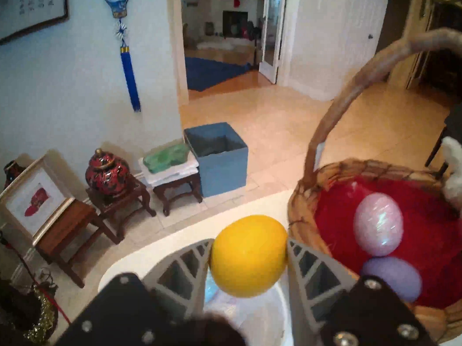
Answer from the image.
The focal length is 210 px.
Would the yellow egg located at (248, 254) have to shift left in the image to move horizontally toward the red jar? Yes.
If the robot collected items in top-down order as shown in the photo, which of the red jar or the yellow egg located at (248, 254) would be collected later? The yellow egg.
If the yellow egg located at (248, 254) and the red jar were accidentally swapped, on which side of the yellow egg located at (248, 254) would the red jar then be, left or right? Right.
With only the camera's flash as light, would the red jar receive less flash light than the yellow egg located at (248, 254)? Yes.
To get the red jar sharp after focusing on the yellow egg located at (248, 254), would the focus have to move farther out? Yes.
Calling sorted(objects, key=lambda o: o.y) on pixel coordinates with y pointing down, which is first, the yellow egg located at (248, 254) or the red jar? The red jar.
